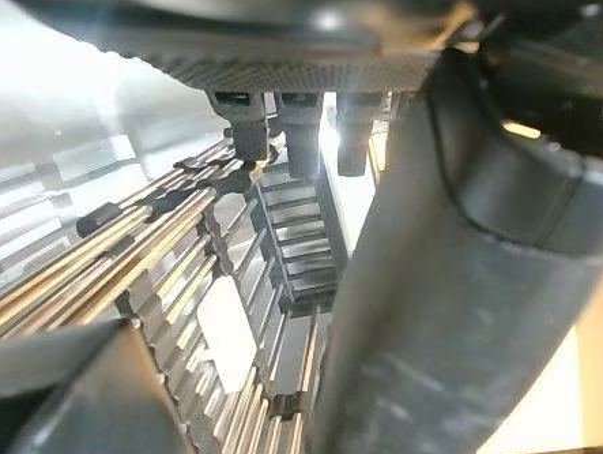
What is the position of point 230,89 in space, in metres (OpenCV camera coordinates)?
(-0.015, -0.030, 0.090)

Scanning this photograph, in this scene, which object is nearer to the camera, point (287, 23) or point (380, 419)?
point (287, 23)

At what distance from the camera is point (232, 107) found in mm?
121

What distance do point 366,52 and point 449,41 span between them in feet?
0.04

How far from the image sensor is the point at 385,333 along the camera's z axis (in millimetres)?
65

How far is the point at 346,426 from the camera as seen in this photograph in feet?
0.27

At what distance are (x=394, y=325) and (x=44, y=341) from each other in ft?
0.19

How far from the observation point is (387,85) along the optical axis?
0.261 ft

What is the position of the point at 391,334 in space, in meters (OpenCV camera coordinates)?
(0.014, 0.017, 0.064)

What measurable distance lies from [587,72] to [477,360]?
0.04m

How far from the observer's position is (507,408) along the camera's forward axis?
6.7 centimetres

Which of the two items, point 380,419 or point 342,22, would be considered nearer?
point 342,22

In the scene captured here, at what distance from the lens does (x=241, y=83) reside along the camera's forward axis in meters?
0.08

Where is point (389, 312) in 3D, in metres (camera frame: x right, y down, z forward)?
(0.014, 0.013, 0.063)

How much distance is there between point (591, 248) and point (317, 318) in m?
0.42

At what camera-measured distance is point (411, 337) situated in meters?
0.06

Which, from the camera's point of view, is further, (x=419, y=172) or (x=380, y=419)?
(x=380, y=419)

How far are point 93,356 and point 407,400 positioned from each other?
1.98 inches

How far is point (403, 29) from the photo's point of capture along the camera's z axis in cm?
5.4

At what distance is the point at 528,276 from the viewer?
0.168 ft
